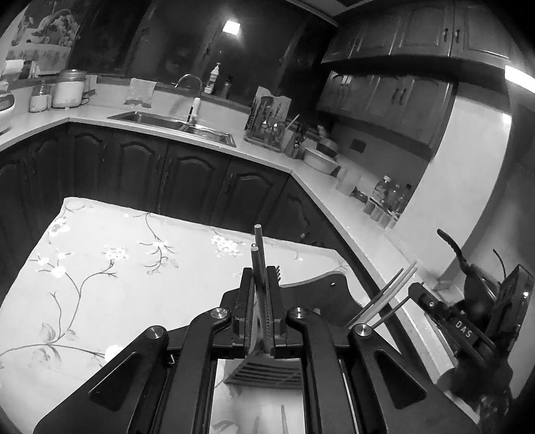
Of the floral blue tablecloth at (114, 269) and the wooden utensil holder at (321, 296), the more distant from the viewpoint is the floral blue tablecloth.
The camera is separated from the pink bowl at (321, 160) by 59.7 inches.
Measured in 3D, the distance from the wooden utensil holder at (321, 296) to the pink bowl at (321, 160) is 56.7 inches.
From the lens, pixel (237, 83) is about 57.5 inches away.
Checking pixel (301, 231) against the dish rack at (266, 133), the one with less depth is pixel (301, 231).
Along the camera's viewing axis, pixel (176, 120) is 52.1 inches out.
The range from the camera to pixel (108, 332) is 7.5 inches.
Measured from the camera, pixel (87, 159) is 34.0 inches away.
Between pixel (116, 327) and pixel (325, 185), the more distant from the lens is pixel (325, 185).
